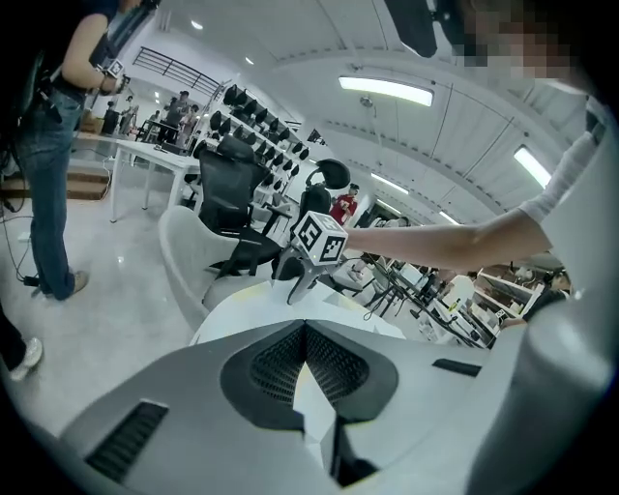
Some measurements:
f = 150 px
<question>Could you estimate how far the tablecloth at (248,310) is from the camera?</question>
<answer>0.26 metres.</answer>
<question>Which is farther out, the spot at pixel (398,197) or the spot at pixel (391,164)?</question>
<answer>The spot at pixel (398,197).</answer>
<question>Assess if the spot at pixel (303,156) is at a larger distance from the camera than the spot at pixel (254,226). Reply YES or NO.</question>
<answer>YES.</answer>
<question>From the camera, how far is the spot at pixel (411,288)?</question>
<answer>2.23 metres.</answer>
